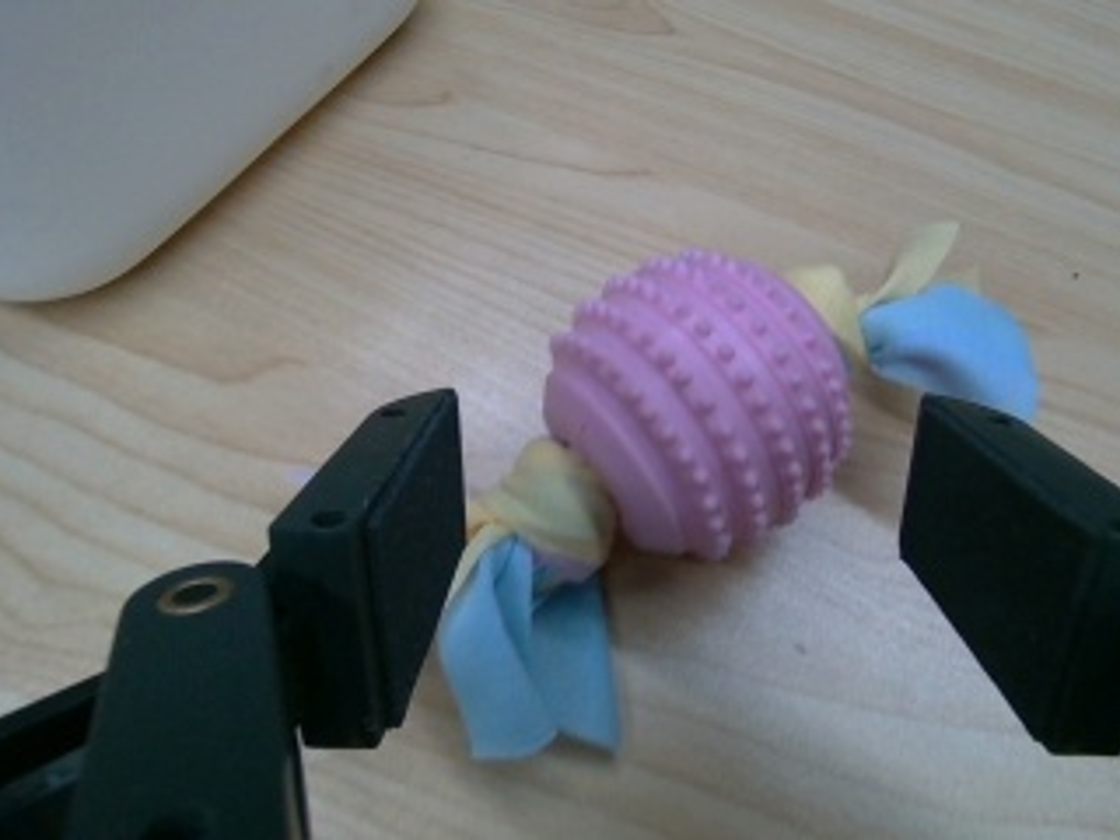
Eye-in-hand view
**Question:** Does the width of the pink nubbed rubber toy @ (698, 383) exceed 0.06 m?
**Answer:** no

**Question:** Compute the depth of the pink nubbed rubber toy @ (698, 383) in camera coordinates. Reply in plain English.
**Answer:** Roughly 0.121 m from the viewpoint.

